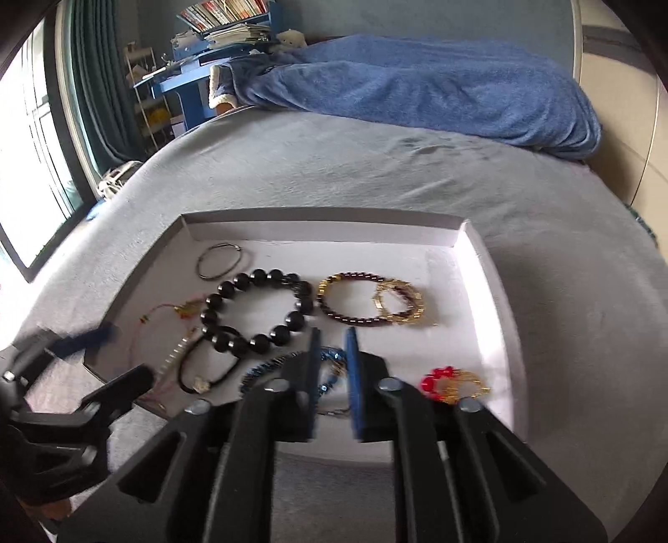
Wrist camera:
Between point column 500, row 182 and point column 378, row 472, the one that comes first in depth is point column 378, row 472.
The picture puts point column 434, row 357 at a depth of 16 centimeters.
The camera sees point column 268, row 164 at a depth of 40 centimeters.
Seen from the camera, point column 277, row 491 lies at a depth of 10 centimeters.
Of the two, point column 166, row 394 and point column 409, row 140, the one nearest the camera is point column 166, row 394.
